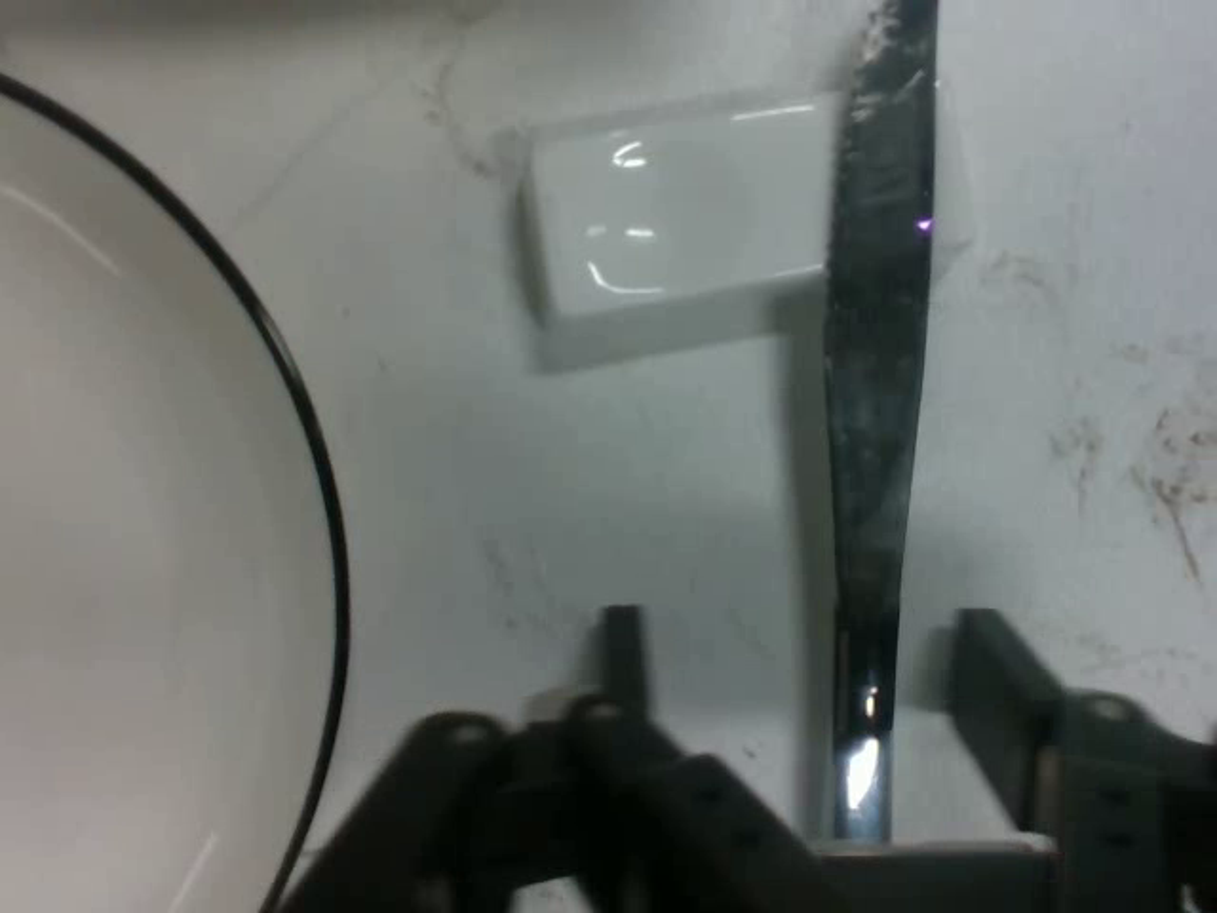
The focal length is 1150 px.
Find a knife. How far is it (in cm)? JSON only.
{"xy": [885, 160], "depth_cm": 19.0}
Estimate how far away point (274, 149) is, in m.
0.203
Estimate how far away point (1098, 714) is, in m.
0.132
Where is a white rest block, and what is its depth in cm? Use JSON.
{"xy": [677, 227], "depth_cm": 18.7}
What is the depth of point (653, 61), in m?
0.205
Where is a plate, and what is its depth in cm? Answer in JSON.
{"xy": [175, 552], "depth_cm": 19.6}
